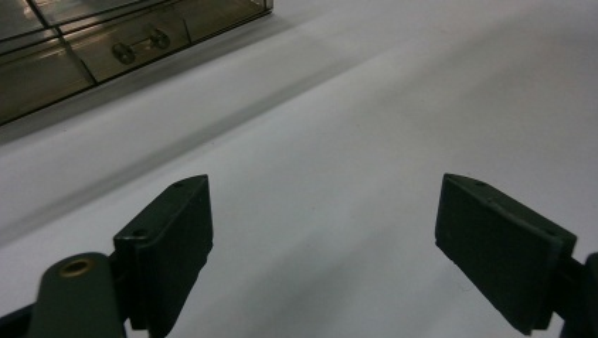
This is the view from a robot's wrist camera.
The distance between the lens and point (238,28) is 25 centimeters.
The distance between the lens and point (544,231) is 6 centimeters.
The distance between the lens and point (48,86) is 19 centimeters.
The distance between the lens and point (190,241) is 7 centimeters.
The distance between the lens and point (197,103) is 20 centimeters.
